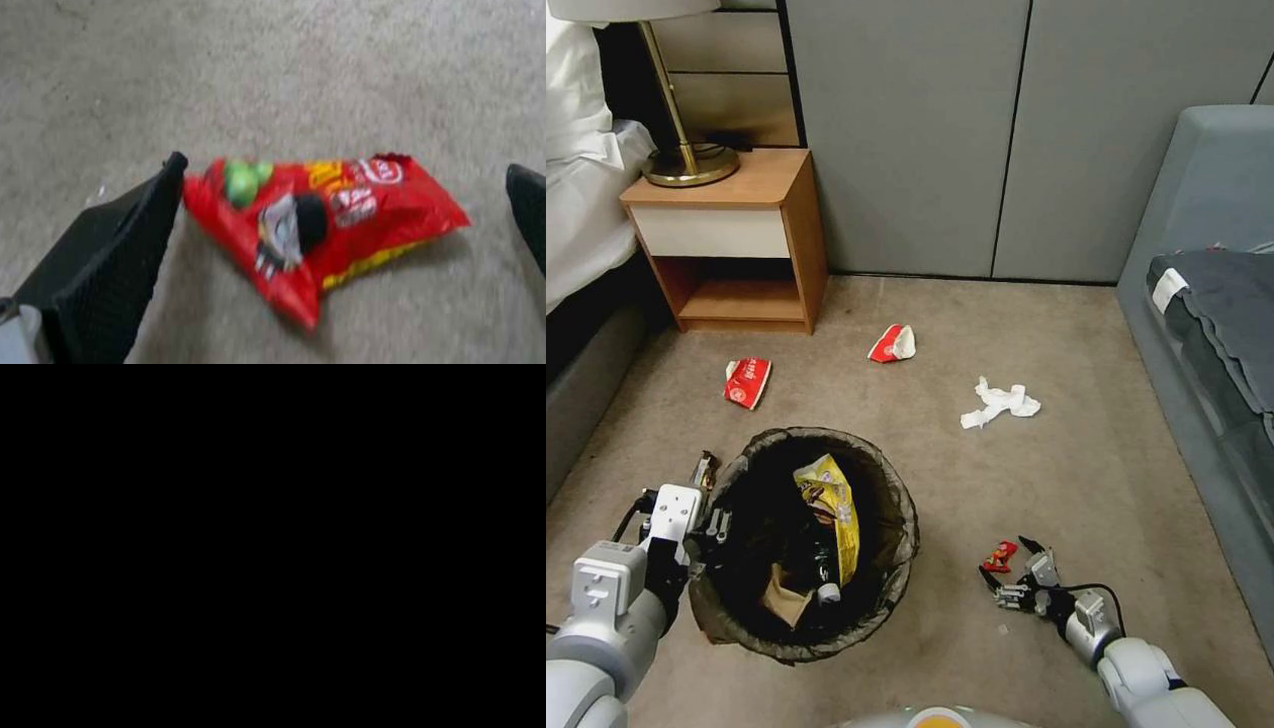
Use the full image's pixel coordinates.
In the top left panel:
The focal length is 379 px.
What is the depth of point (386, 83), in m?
0.156
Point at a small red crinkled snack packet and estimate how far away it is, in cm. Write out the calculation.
Location: (332, 221)
Endpoints: (235, 262), (397, 153)
Size in pixels = √((397 − 235)² + (262 − 153)²) = 195 px
True size ≈ 5.6 cm
Depth = focal length × true size ÷ size in pixels = 379 × 5.6 ÷ 195 = 10.9 cm
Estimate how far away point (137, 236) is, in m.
0.092
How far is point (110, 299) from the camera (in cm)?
8.1
